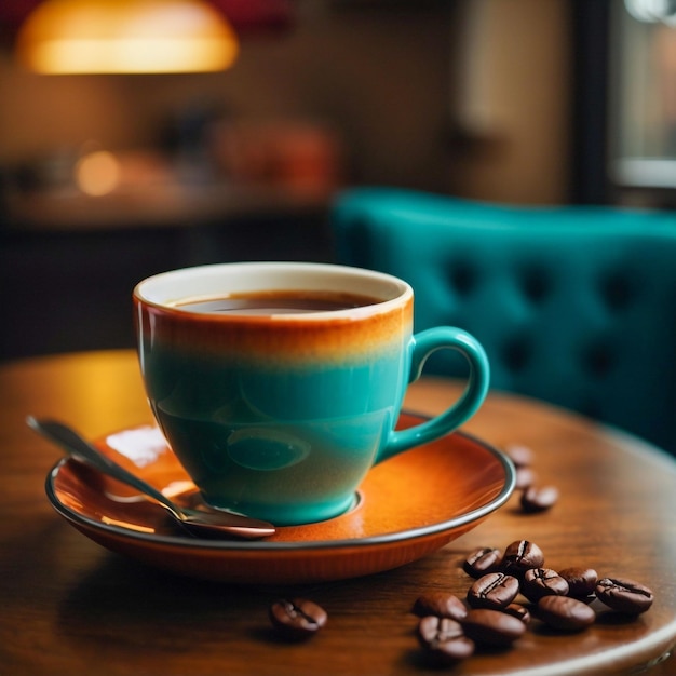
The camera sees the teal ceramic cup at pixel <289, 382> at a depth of 16 in.
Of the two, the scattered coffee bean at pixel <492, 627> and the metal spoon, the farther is the metal spoon.
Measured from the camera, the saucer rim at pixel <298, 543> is 14 in away.
